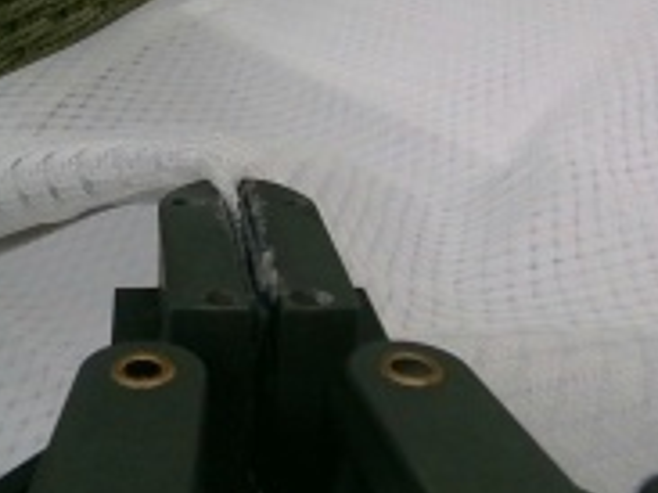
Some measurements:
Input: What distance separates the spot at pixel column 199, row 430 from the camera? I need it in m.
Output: 0.066m
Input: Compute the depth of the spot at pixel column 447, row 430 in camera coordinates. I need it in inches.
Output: 2.7in
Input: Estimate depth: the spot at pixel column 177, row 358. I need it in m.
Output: 0.076m
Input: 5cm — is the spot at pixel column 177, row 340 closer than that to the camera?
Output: No
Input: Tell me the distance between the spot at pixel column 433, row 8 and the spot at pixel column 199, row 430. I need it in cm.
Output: 30.3cm
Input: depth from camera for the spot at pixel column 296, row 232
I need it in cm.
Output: 10.1cm
